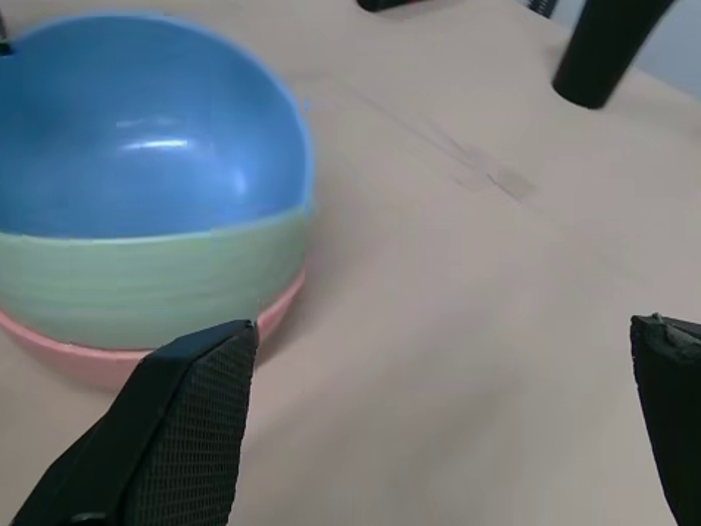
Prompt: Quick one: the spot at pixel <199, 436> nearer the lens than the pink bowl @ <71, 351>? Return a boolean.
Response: True

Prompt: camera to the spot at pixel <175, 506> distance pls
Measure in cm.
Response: 6.8 cm.

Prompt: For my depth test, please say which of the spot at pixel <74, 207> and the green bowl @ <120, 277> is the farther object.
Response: The spot at pixel <74, 207>.

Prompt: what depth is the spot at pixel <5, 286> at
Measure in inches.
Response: 7.7 in.

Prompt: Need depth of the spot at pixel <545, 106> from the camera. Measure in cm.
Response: 54.8 cm.

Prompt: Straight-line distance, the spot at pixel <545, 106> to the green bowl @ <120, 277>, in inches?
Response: 18.5 in.

